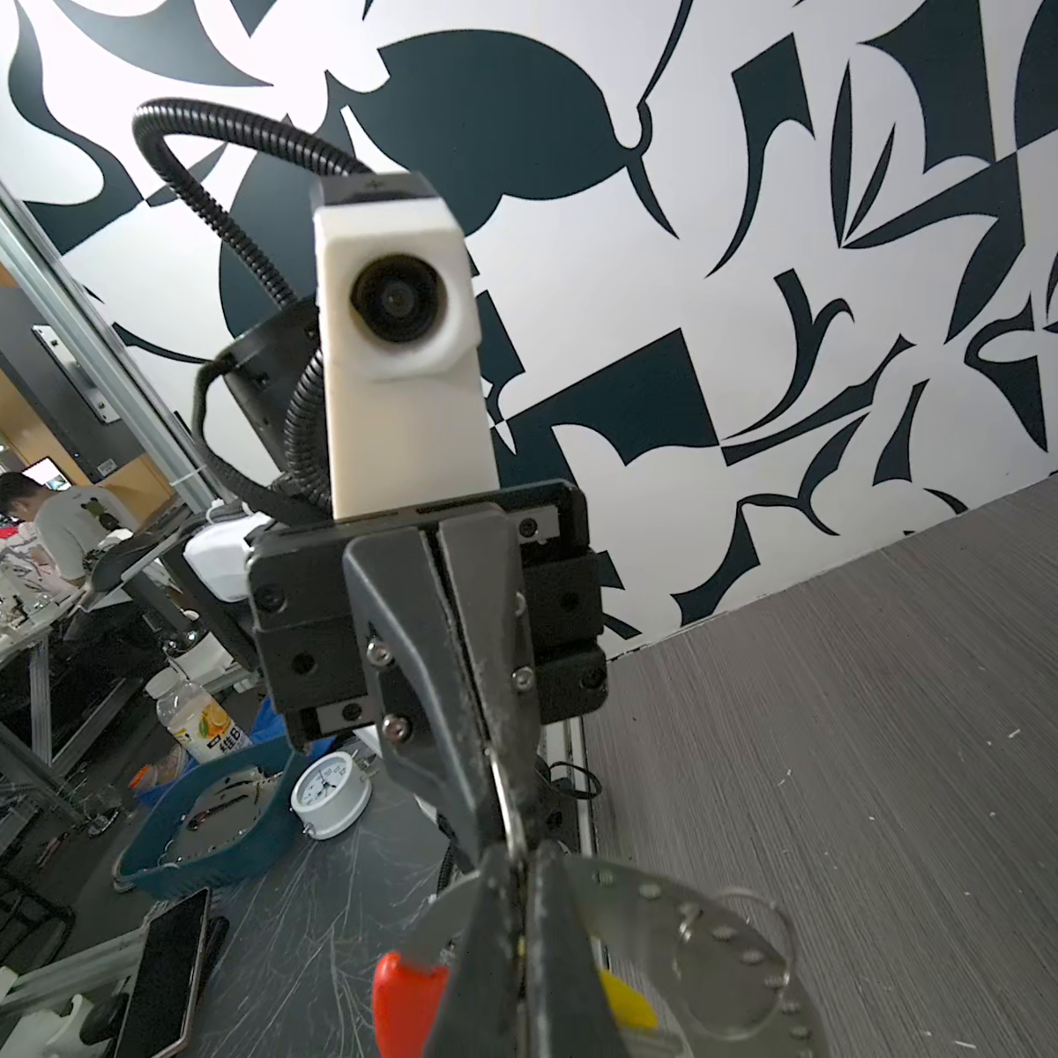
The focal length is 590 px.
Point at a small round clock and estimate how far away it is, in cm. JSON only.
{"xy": [333, 787], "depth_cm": 70.1}
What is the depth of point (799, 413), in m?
0.661
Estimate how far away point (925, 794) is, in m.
0.432
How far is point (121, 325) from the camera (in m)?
0.624
